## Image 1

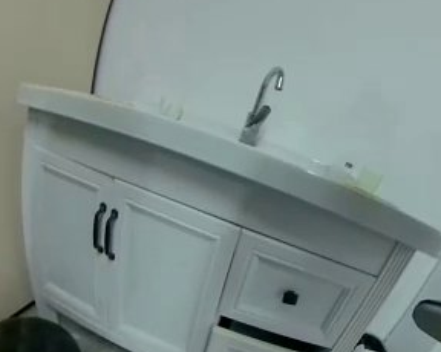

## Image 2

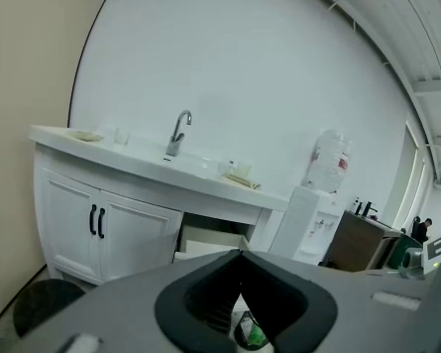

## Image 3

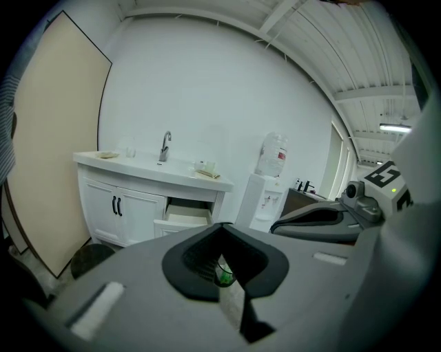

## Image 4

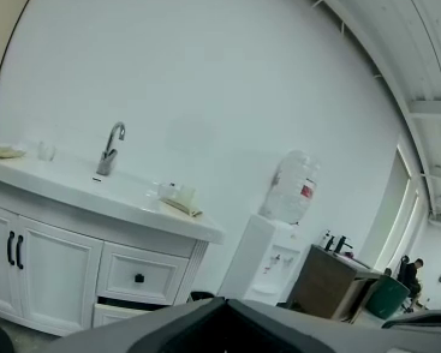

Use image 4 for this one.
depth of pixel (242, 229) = 117.3 centimeters
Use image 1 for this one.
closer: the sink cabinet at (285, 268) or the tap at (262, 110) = the sink cabinet
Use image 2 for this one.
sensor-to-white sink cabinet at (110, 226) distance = 46.4 centimeters
